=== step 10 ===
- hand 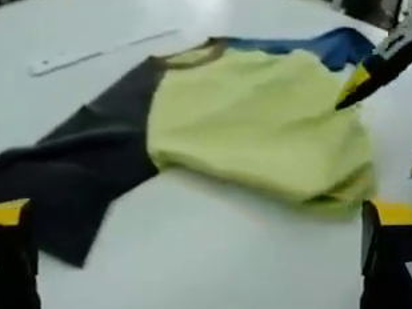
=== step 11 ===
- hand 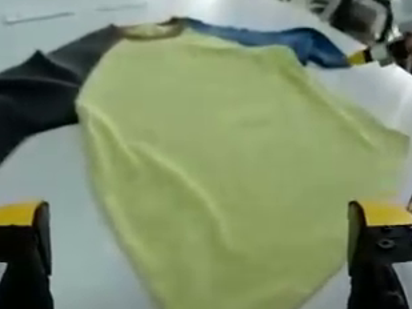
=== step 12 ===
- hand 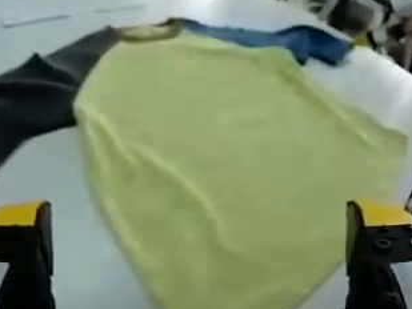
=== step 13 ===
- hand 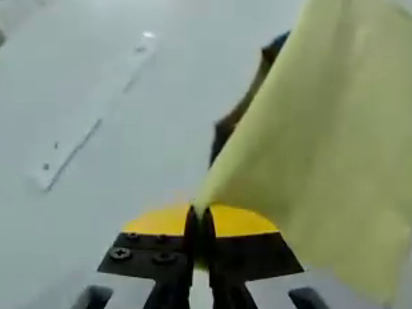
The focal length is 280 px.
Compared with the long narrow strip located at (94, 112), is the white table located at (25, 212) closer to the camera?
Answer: yes
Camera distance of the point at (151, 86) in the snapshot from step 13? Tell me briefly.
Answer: Depth: 36.3 cm.
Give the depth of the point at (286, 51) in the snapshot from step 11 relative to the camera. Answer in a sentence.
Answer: I'd say 40.9 cm.
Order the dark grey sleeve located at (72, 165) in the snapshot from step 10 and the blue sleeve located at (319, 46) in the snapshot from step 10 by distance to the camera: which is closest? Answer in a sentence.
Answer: The dark grey sleeve is closer to the camera.
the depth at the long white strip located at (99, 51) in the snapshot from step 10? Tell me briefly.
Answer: Approximately 43.5 cm.
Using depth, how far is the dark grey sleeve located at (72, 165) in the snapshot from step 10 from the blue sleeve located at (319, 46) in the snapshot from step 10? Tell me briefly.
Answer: 45.2 cm or so.
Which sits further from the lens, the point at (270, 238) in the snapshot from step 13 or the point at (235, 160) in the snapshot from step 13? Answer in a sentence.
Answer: The point at (235, 160) in the snapshot from step 13 is farther.
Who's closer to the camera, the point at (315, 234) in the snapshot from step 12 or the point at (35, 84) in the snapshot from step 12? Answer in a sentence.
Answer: The point at (315, 234) in the snapshot from step 12 is nearer.
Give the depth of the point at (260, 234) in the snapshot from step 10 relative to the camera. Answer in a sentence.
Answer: The depth is 22.2 cm.
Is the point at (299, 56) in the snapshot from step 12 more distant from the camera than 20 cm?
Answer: yes
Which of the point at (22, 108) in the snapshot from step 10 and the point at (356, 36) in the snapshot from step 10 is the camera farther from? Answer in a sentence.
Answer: My answer is the point at (356, 36) in the snapshot from step 10.
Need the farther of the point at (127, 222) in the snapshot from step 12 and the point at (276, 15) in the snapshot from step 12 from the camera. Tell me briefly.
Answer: Farther: the point at (276, 15) in the snapshot from step 12
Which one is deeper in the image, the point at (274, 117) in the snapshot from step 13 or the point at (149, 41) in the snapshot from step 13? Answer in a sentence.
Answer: The point at (149, 41) in the snapshot from step 13 is the more distant one.
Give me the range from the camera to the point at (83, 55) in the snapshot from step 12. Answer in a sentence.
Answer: It's about 33.3 cm away.
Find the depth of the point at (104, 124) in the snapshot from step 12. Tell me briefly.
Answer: About 25.4 cm from the camera.
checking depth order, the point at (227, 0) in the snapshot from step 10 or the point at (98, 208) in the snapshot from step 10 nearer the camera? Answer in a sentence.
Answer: The point at (98, 208) in the snapshot from step 10 is nearer.
